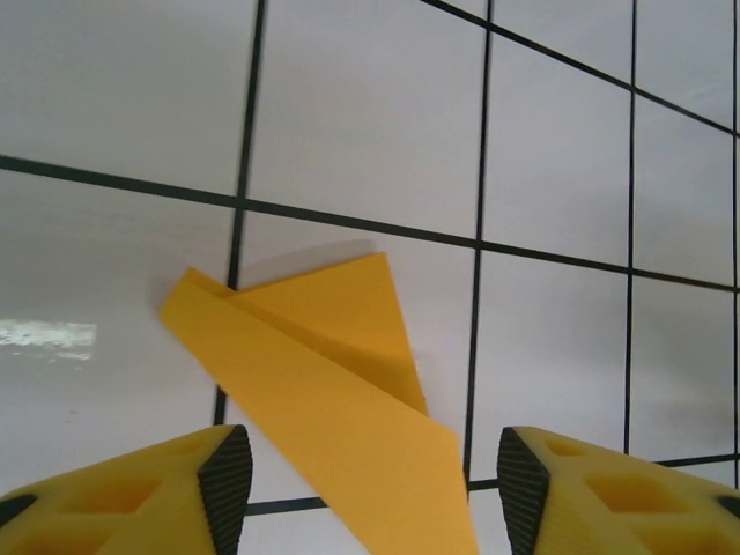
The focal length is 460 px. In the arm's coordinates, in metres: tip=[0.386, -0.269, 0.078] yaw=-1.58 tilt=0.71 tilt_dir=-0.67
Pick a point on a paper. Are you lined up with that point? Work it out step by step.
Paper: at (309, 352)
Going straight down, the gripper lands at: (278, 396)
Error right in the picture ≈ 0.011 m
Error up in the picture ≈ 0.014 m
Picture right, in the arm's axes = (cos(yaw), sin(yaw)) = (cos(-1.58), sin(-1.58)) = (-0.009, -1.000)
Picture up, in the arm's axes = (-sin(yaw), cos(yaw)) = (1.000, -0.009)
Move = error right * picture right + error up * picture up = 0.011 * (-0.009, -1.000) + 0.014 * (1.000, -0.009) = (0.014, -0.011) m
Target = tip + move = (0.386, -0.269) + (0.014, -0.011) = (0.400, -0.280) m
Length of the move = sqrt(0.014^2 + (-0.011)^2) = 0.018 m
Lined up (within 0.02 m)? 0.018 < 0.02, so yes
